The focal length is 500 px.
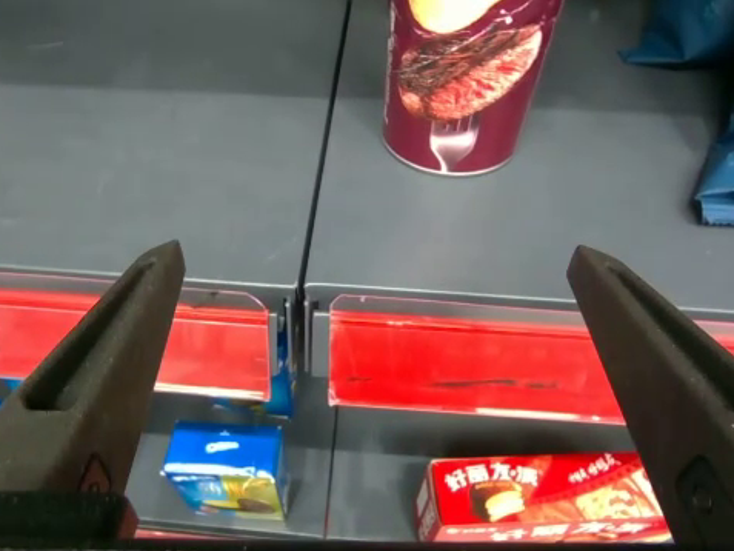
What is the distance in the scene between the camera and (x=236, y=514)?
534mm

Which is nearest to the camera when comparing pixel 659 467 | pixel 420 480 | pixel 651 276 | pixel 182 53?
pixel 659 467

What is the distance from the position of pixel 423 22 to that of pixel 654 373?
16.4 cm

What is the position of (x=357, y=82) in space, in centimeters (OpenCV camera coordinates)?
(-0.6, -11.6, 30.1)

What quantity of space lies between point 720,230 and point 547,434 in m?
0.41

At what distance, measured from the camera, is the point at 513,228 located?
0.23m

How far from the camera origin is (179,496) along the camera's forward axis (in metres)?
0.54

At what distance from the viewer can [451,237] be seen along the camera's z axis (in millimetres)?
226

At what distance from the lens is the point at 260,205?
0.23m

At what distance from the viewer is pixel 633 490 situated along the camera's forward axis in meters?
0.47

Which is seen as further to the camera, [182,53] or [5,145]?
[182,53]

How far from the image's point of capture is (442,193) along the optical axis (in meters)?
0.24

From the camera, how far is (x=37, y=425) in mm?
69

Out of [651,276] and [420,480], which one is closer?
[651,276]

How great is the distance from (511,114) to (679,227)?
0.09 metres

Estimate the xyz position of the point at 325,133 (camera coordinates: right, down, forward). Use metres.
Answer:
(-0.023, -0.077, 0.271)

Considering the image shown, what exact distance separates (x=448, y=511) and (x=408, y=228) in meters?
0.33

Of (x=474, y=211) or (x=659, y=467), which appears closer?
(x=659, y=467)

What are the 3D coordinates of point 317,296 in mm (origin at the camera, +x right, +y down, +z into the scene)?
(-21, 9, 208)

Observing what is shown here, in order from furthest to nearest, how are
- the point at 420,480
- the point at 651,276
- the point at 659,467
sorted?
1. the point at 420,480
2. the point at 651,276
3. the point at 659,467

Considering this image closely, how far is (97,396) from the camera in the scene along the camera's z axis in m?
0.08

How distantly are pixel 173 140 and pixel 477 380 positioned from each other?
0.19 m

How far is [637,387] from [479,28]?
0.510 feet
